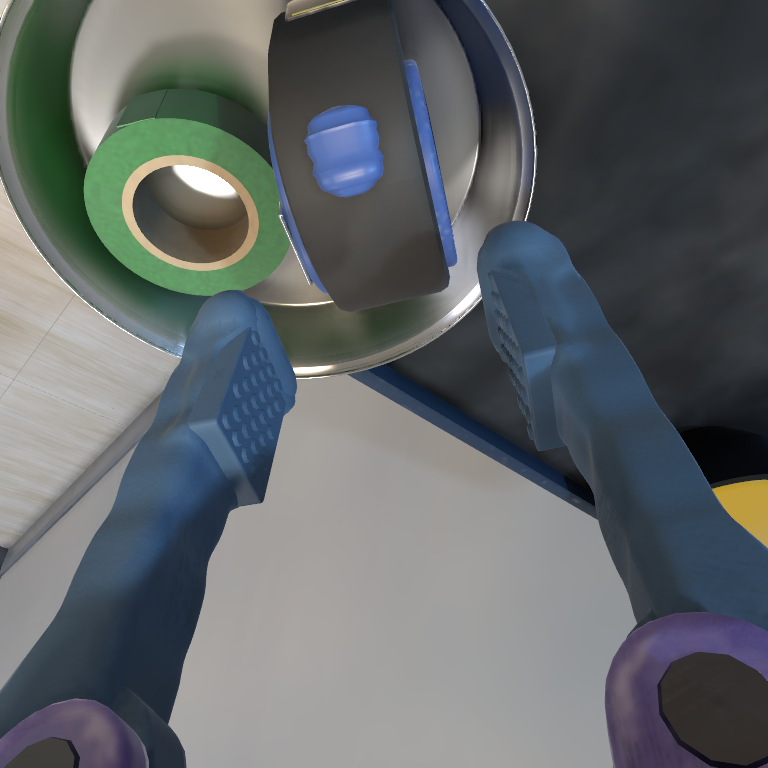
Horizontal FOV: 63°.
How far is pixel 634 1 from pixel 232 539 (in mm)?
997

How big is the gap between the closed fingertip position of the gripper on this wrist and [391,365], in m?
0.16

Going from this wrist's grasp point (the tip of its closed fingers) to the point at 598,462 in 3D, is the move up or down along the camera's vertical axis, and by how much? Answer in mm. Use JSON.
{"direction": "down", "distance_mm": 24}

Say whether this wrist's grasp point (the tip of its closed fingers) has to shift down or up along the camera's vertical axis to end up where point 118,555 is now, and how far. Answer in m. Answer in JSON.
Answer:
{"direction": "down", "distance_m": 0.037}

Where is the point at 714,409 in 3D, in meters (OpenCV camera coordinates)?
(0.174, 0.013, 0.329)

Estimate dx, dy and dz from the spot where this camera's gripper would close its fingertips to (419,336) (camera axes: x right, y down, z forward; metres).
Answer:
(0.014, -0.003, 0.090)

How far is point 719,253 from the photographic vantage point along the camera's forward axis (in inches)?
9.98

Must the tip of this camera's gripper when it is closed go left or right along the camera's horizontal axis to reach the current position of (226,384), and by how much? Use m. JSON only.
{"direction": "left", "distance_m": 0.027}

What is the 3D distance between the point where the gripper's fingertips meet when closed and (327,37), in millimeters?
69

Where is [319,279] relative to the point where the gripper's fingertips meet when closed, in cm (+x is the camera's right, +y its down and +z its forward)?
(-1.6, -1.3, 2.3)

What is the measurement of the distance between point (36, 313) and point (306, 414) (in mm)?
854

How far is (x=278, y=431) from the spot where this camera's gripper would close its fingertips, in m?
0.03

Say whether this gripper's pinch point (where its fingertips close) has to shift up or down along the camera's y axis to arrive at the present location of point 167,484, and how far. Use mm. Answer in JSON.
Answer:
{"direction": "down", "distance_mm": 29}

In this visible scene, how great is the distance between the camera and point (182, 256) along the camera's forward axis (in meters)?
0.21

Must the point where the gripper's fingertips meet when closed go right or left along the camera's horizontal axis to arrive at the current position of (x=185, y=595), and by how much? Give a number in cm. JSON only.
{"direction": "left", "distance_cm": 2.9}

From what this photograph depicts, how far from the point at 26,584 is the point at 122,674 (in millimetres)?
2226

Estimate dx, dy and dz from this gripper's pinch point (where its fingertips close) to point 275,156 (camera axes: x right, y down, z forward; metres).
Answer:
(-0.025, -0.040, 0.011)

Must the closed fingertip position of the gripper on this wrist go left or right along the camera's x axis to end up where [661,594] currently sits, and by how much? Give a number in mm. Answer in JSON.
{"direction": "right", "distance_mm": 29}

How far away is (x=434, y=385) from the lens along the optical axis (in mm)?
305

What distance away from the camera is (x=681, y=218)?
9.46 inches
